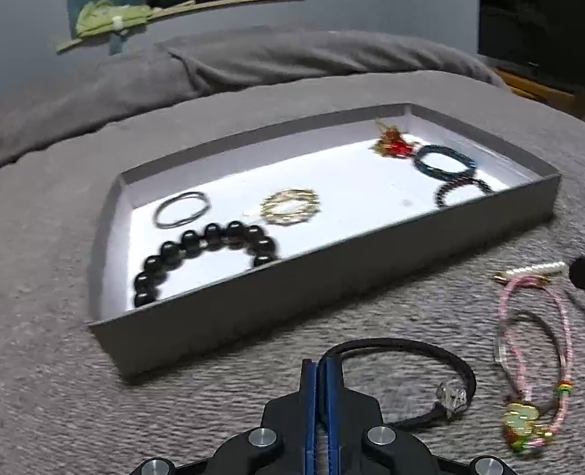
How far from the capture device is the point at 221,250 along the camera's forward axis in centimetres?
21.0

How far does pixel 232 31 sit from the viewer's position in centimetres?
115.6

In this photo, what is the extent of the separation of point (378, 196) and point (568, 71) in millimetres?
1350

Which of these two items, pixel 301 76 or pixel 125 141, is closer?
pixel 125 141

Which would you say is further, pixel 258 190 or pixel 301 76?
pixel 301 76

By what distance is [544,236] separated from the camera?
0.184 meters

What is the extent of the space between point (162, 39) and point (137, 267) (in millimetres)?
2228

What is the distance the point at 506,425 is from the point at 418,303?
0.069 m

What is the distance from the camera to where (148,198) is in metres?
0.282

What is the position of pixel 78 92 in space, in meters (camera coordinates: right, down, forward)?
(-0.512, -0.360, 0.660)

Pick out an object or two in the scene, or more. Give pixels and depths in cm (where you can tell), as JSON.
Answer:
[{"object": "grey tray", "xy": [323, 284], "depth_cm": 14.7}, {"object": "pearl hair clip", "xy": [535, 269], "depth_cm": 15.9}, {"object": "folded duvet", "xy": [239, 59], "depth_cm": 68.4}, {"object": "black cord bracelet", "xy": [413, 357]}, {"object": "red ornament", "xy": [393, 144], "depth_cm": 29.9}, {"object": "green charm", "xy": [520, 421], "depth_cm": 9.4}]

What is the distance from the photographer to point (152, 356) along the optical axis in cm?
13.3

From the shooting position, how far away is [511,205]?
0.569ft

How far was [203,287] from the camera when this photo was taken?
0.126 meters

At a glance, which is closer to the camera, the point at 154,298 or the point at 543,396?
the point at 543,396

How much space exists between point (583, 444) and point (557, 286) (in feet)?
0.304

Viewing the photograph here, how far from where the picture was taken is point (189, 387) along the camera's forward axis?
0.420 feet

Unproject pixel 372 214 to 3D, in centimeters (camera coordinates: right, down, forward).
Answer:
(5.2, -1.5, 22.2)
